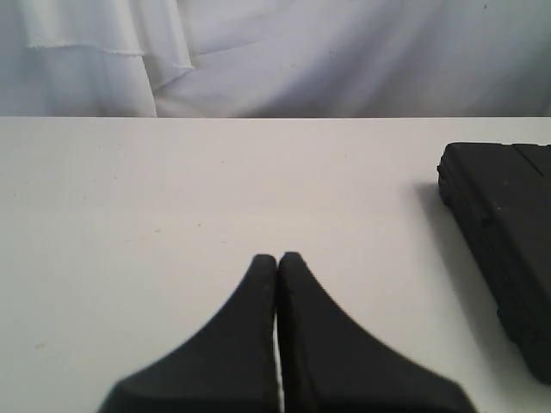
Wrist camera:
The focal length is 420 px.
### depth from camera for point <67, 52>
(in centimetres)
Looks like 81.7 cm.

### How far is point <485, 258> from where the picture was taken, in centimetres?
I'd say 36.3 cm.

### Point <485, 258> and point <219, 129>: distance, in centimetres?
Around 42.5 cm, point to point.

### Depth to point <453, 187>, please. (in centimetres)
It's about 44.0 cm away.

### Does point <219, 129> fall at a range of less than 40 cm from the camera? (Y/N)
N

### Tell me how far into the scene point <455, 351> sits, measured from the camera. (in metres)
Approximately 0.316 m.

